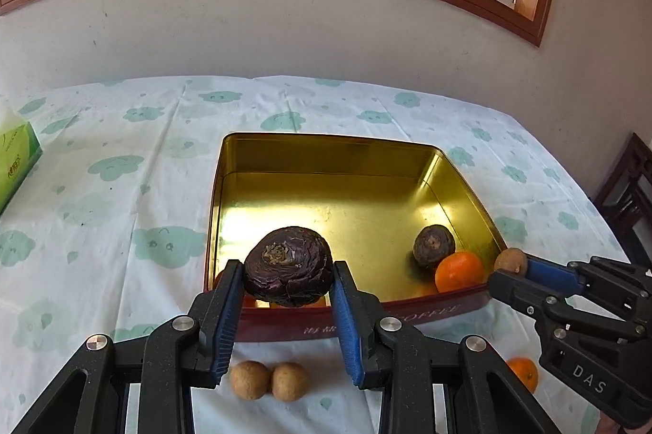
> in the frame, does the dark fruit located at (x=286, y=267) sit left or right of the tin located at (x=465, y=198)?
left
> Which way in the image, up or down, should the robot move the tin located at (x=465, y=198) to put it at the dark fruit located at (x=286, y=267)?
down
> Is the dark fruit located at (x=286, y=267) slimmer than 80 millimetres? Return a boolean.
true
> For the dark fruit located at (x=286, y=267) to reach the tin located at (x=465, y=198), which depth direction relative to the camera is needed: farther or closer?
farther
